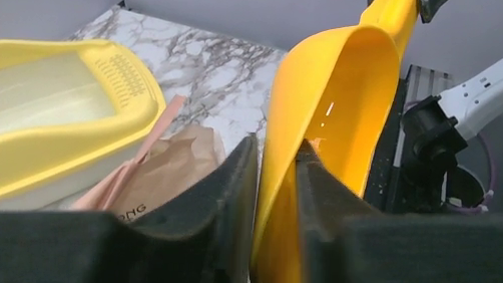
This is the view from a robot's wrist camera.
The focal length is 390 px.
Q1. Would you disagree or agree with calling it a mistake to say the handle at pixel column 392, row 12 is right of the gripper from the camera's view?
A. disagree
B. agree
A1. A

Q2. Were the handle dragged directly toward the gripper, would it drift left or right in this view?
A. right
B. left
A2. B

